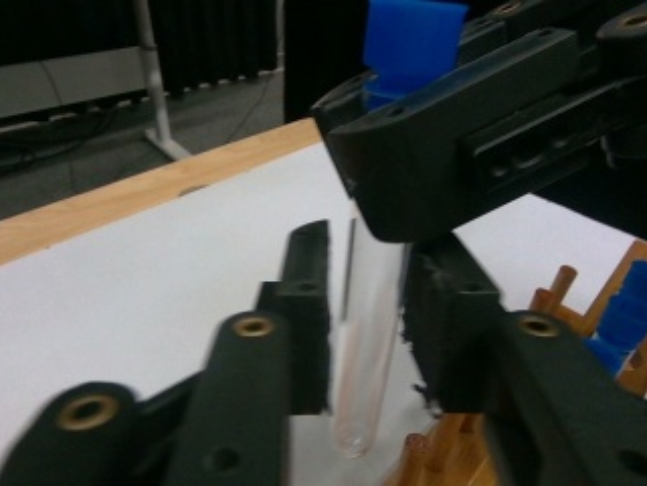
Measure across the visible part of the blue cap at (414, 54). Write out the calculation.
Real size ~ 1.6 cm
Opposite edges: (364, 54), (455, 54)
Size in pixels = 455 - 364 = 91 px
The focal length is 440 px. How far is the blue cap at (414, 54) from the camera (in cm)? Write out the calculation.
Depth = focal length * real size / size in pixels = 440 * 1.6 / 91 = 7.7 cm
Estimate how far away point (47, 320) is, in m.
0.30
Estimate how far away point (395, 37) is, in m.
0.08
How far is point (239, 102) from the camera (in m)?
2.27
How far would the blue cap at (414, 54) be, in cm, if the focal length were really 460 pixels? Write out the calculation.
Depth = focal length * real size / size in pixels = 460 * 1.6 / 91 = 8.1 cm
